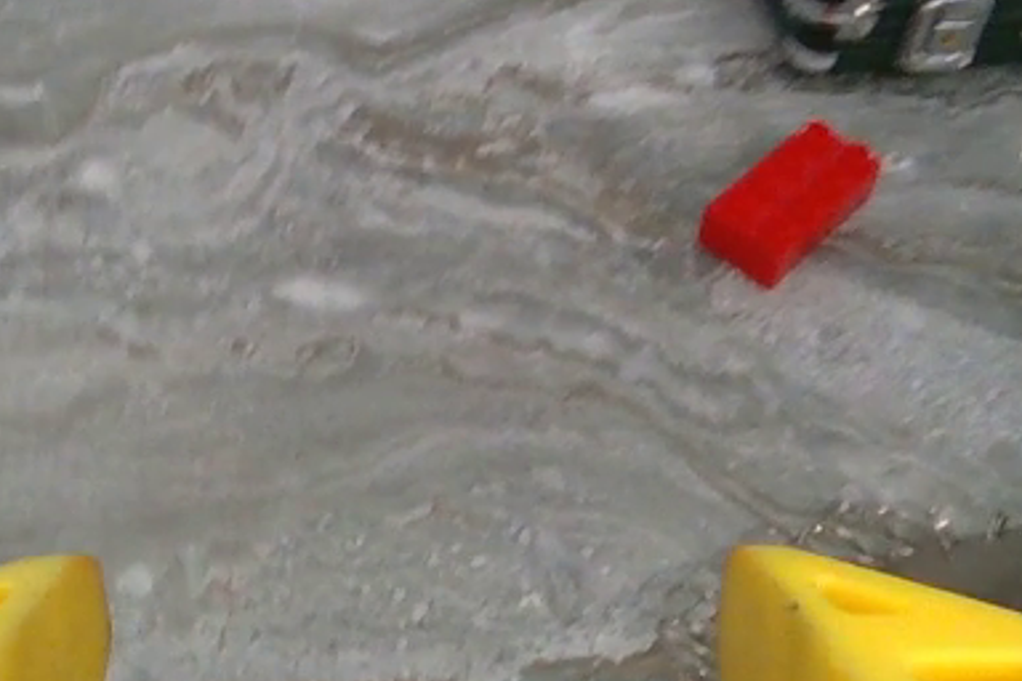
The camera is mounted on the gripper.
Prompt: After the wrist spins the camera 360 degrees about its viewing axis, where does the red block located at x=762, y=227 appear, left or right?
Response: right

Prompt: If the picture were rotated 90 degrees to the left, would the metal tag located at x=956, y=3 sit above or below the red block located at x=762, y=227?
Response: above

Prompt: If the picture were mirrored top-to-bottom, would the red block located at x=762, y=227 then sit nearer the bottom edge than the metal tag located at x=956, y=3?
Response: no

